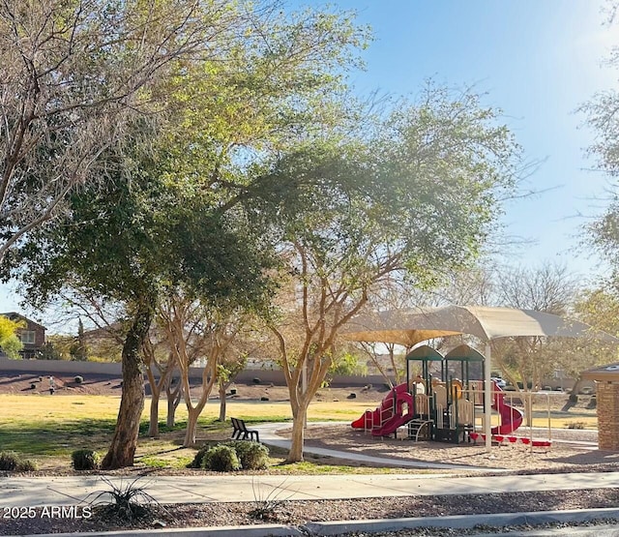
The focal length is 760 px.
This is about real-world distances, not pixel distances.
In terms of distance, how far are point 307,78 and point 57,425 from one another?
24.1m

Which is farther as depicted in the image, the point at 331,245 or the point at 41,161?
the point at 331,245

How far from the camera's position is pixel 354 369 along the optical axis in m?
70.0

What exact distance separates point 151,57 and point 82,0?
120 cm

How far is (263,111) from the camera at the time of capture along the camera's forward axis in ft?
45.5

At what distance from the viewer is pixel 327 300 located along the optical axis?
23.1m

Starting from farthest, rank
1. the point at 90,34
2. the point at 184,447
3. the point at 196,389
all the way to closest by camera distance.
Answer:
the point at 196,389 → the point at 184,447 → the point at 90,34

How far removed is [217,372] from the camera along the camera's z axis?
1079 inches

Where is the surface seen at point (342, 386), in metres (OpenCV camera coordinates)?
(3.20, 11.33, 73.38)

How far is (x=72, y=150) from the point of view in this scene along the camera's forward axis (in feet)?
32.3

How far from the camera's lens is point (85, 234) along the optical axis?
11.7m

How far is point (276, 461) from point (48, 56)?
12828mm

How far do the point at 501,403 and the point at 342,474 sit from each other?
13.0 m

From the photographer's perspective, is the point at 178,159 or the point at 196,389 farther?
the point at 196,389

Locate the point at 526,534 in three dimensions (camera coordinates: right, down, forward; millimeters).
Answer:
(2451, 3003, 8625)

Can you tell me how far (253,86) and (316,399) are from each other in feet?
178

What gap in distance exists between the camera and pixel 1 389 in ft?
194

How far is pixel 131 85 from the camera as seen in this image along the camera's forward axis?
955cm

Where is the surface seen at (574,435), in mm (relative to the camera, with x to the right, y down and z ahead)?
(9986, 6293, 28734)

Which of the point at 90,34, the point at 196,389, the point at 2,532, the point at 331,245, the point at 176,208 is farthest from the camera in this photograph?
the point at 196,389

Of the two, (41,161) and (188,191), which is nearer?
(41,161)

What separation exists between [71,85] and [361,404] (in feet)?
168

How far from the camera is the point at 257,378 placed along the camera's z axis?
72625 mm
